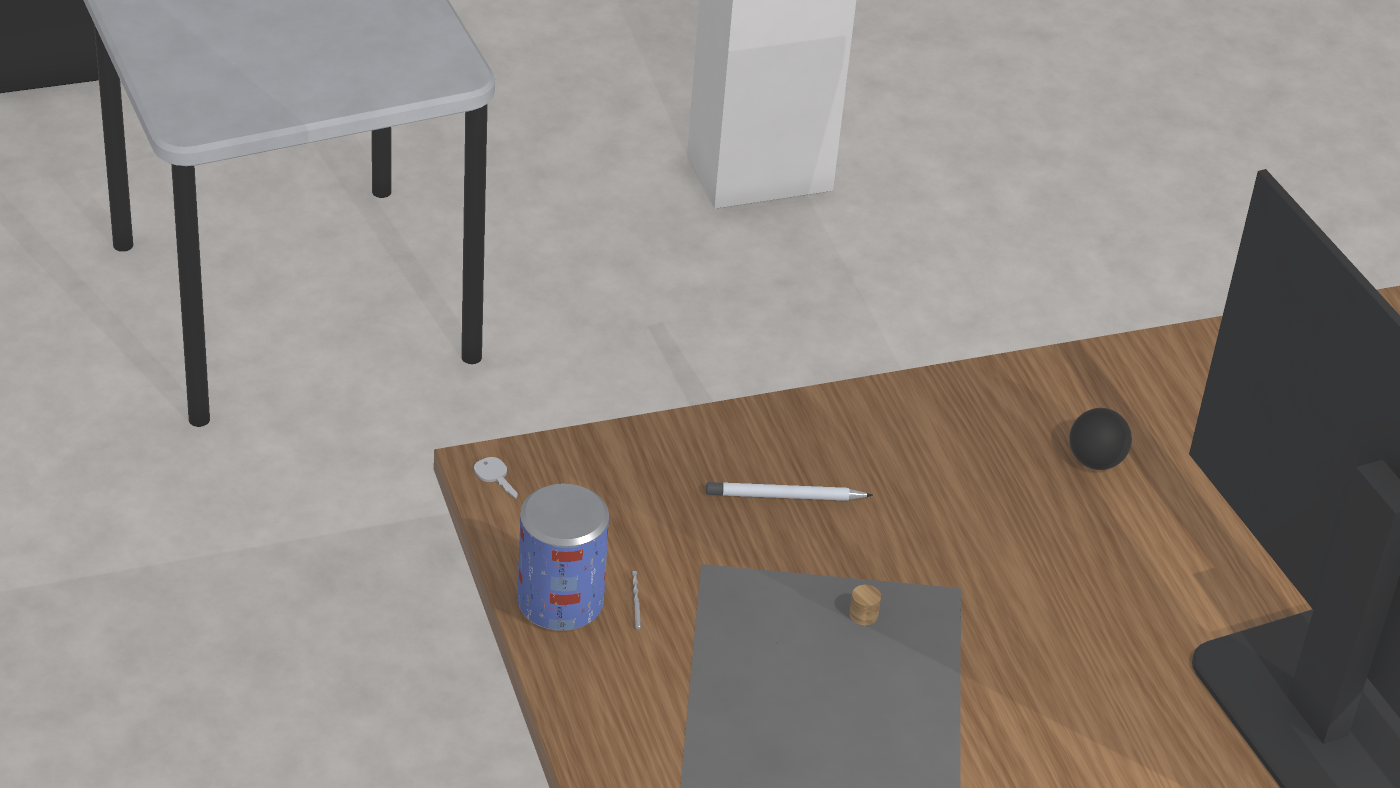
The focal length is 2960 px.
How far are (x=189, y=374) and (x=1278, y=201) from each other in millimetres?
1834

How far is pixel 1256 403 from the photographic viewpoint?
249.4cm

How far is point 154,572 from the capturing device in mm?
3691

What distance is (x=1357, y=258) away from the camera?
4.314 metres

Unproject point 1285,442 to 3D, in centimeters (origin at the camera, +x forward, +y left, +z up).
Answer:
(246.6, -48.7, -4.0)

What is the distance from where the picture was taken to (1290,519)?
97.91 inches

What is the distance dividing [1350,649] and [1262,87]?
2.348m

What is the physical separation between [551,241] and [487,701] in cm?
87.9

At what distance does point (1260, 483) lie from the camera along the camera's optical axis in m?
2.518

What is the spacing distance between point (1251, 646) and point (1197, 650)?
0.048 meters

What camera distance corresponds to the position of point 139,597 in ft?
12.001

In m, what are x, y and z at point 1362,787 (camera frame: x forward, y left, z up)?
(2.438, -0.545, -0.324)

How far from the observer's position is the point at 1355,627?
2.382 meters

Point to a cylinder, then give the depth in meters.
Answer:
(865, 604), 2.535 meters

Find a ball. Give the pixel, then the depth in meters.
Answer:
[1100,438], 2.677 meters

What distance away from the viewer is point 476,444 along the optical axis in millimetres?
2686

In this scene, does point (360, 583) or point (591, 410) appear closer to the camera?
point (360, 583)

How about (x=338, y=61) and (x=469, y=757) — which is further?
(x=338, y=61)
